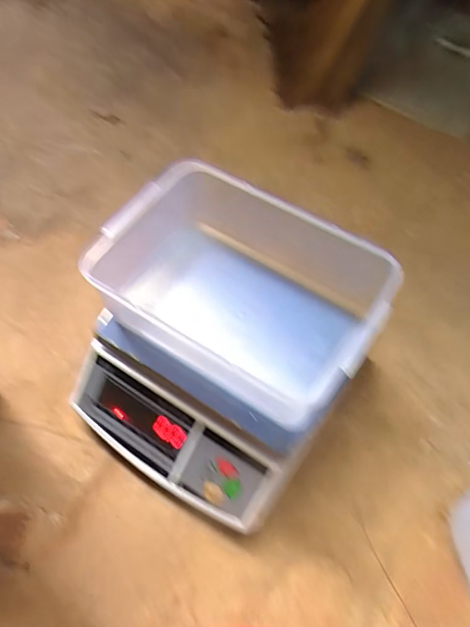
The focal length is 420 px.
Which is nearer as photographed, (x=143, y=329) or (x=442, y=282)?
(x=143, y=329)

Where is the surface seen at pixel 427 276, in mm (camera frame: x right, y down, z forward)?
(292, -51, 645)

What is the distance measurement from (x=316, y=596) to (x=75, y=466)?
0.326 meters

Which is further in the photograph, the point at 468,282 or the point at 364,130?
the point at 364,130

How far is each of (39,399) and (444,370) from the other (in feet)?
1.789

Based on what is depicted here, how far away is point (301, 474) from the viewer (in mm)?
484

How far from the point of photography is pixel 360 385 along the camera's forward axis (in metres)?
0.539

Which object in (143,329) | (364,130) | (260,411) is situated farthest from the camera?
(364,130)

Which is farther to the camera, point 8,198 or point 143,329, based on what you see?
point 8,198

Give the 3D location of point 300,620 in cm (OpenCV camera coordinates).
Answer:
(7.2, 33.6, 40.8)

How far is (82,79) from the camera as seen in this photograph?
0.886 metres

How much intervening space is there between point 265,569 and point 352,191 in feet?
1.944

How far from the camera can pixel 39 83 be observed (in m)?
0.854

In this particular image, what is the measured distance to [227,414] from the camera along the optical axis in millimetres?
430

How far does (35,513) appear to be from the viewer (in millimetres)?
473

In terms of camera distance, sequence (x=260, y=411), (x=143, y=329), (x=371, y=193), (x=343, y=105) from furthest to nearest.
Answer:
(x=343, y=105), (x=371, y=193), (x=143, y=329), (x=260, y=411)

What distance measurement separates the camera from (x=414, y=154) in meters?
0.745

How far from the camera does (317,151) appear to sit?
794mm

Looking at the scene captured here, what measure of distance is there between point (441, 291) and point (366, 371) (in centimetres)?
19.3

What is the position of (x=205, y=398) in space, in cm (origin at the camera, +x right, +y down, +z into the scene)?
(-3.1, 9.4, 43.8)

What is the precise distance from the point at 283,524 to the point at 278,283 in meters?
0.288

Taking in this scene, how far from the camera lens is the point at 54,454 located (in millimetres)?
508

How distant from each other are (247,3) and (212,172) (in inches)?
30.29
